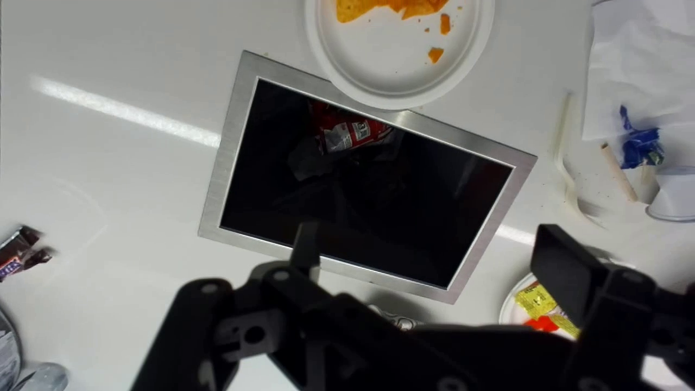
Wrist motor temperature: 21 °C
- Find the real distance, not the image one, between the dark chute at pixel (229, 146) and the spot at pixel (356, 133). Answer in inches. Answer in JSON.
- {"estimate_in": 4.6}
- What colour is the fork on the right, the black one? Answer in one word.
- White
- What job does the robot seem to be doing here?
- It seems to be clearing rubbish and leftover food off a table into a bin opening.
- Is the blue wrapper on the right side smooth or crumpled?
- The blue wrapper is crumpled.
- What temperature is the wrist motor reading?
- 21 °C
